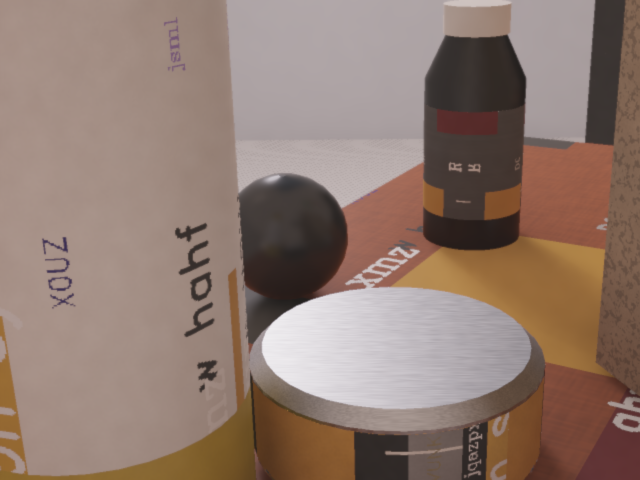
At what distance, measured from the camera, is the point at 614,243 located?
11.70 inches

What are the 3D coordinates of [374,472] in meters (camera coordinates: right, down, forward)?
(0.014, 0.059, 0.233)

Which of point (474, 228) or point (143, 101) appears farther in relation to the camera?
point (474, 228)

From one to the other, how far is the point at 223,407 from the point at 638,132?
15.2 centimetres

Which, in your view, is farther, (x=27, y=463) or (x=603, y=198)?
(x=603, y=198)

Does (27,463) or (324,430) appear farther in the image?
(324,430)

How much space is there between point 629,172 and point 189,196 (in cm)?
15.4

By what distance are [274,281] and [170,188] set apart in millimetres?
173

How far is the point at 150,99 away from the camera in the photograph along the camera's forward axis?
0.180 metres

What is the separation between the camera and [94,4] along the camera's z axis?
0.169m

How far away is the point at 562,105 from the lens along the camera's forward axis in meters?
3.802

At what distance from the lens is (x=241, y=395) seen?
0.225 m

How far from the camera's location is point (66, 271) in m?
0.183

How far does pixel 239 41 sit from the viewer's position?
3.819 meters

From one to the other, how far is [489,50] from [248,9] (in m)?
3.495

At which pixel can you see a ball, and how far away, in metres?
(290, 236), 0.352 metres

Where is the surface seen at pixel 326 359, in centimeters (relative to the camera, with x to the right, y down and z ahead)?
(0.2, 3.3, 25.7)

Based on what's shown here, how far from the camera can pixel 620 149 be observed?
288 mm
